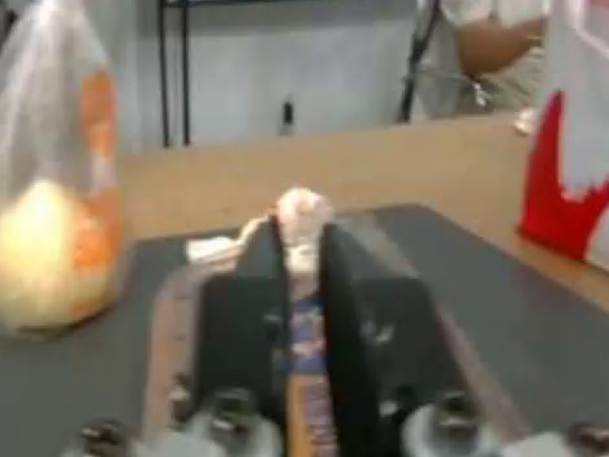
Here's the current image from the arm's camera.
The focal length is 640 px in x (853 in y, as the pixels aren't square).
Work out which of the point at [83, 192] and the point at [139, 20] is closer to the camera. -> The point at [83, 192].
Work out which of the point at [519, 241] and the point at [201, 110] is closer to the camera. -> The point at [519, 241].
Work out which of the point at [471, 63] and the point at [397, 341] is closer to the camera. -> The point at [397, 341].
